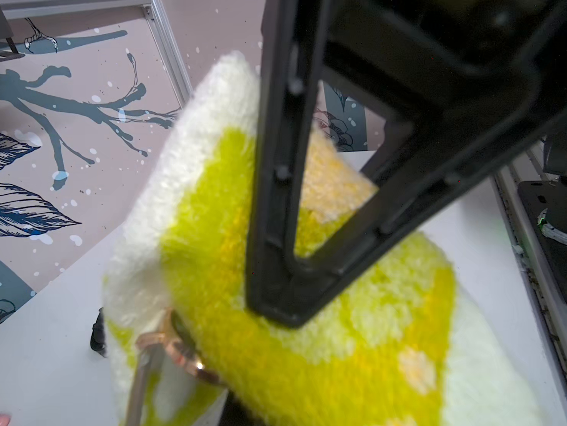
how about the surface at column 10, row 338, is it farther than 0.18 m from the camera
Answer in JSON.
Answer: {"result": true}
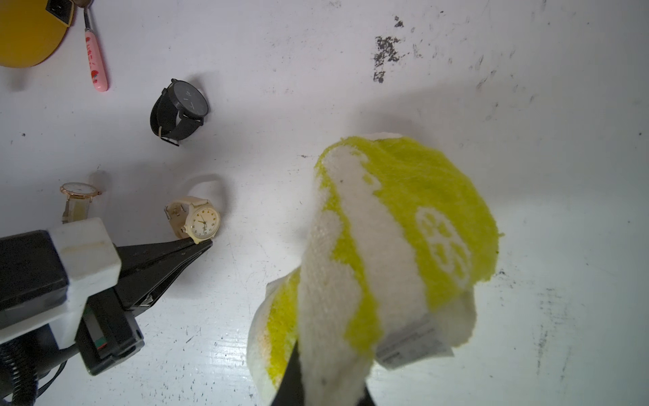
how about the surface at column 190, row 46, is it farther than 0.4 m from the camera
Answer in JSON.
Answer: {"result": false}
